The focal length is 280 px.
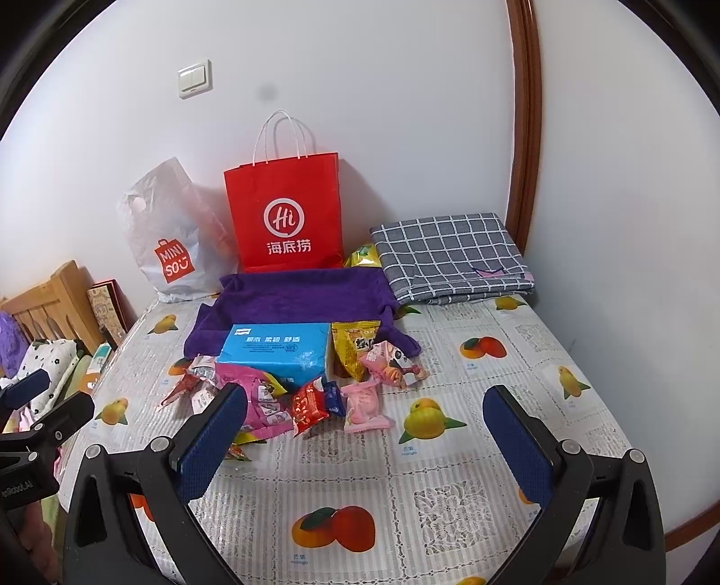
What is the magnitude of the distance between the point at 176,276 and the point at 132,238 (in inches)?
6.02

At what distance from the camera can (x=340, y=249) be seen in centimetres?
57.9

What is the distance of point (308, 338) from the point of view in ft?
1.200

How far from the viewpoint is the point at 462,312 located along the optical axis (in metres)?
0.507

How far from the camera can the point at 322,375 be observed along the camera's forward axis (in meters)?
0.339

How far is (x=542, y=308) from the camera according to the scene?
2.047ft

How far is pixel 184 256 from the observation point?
502 millimetres

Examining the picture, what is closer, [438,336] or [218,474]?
[218,474]

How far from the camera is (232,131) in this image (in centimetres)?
48.8

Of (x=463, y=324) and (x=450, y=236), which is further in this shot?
(x=450, y=236)

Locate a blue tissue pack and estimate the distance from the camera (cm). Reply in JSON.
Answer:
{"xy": [277, 353], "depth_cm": 34.3}

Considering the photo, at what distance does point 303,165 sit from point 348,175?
0.501 ft

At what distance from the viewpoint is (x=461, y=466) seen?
10.29 inches

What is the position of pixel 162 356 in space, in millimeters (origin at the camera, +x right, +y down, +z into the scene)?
(-381, 93, 412)

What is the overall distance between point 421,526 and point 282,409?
208 mm

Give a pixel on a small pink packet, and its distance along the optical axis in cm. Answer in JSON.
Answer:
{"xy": [365, 405], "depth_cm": 32.2}

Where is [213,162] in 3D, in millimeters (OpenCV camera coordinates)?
(-362, -343, 523)

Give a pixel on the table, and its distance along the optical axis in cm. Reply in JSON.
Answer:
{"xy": [450, 518], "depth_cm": 21.3}

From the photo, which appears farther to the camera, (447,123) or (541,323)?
(447,123)

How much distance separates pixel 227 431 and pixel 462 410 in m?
0.315
